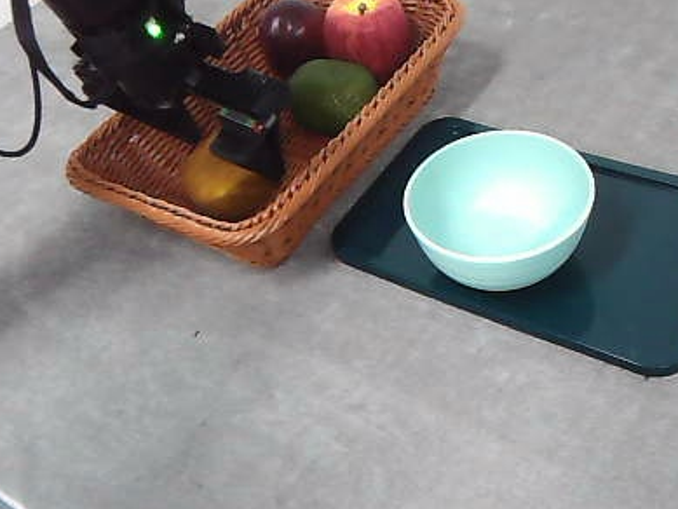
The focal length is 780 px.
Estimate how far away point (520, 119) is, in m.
0.625
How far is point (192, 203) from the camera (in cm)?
60.3
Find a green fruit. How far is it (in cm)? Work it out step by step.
Pixel: (332, 89)
Opposite edges: (298, 122), (354, 63)
Size in the image = √((354 − 298)² + (122 − 63)²) = 81 px
True size ≈ 6.2 cm
Depth = focal length × true size / size in the image = 780 × 6.2 / 81 = 59.7 cm
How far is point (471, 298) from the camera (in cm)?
52.0
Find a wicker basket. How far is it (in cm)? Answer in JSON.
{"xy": [126, 164], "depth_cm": 60.2}
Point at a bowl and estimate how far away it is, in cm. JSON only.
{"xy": [497, 206], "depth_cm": 54.7}
